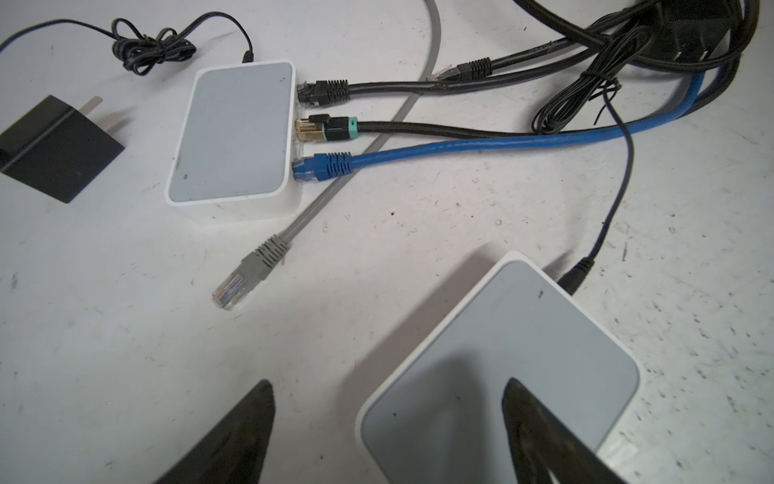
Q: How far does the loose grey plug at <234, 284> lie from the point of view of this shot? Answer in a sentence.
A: The loose grey plug at <234, 284> sits about 14.5 cm away.
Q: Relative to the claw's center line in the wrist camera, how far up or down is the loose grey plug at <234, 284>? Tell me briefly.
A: About 0.1 cm up.
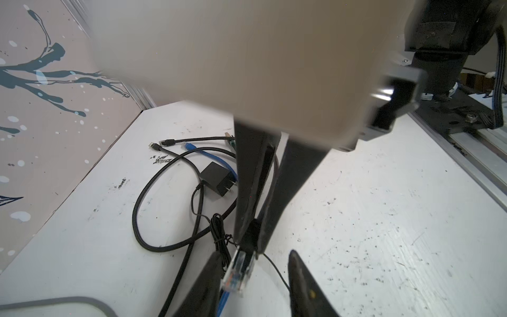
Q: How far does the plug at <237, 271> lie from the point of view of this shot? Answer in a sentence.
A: The plug at <237, 271> sits about 9.6 cm away.
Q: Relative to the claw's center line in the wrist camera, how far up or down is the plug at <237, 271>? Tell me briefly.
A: About 0.9 cm down.
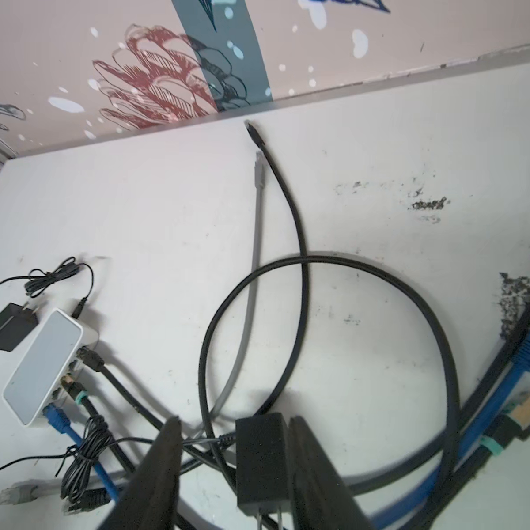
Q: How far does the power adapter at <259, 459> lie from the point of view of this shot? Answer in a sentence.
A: The power adapter at <259, 459> sits about 19.4 cm away.
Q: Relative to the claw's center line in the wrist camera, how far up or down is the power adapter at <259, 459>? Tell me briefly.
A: About 10.8 cm down.
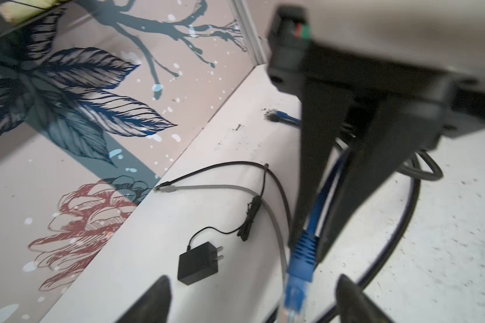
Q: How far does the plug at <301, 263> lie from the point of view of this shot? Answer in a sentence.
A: The plug at <301, 263> sits about 9.8 cm away.
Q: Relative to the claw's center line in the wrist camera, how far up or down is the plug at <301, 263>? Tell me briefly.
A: About 0.5 cm up.
